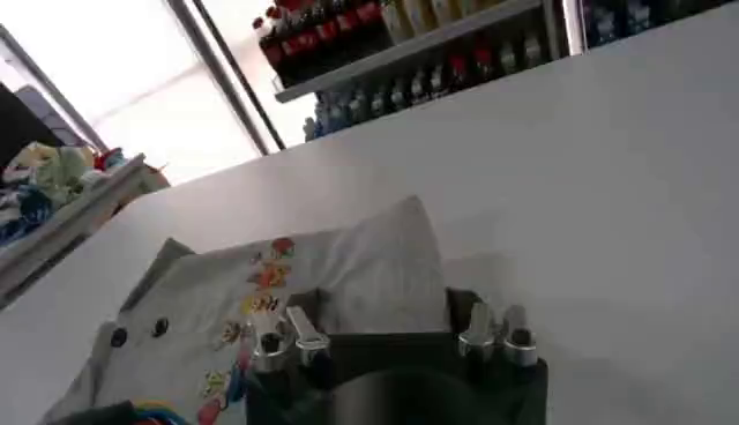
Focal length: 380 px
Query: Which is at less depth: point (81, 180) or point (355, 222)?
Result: point (355, 222)
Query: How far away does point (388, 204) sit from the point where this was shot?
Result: 13 inches
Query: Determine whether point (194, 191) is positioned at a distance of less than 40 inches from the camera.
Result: yes
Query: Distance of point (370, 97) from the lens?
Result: 54 inches
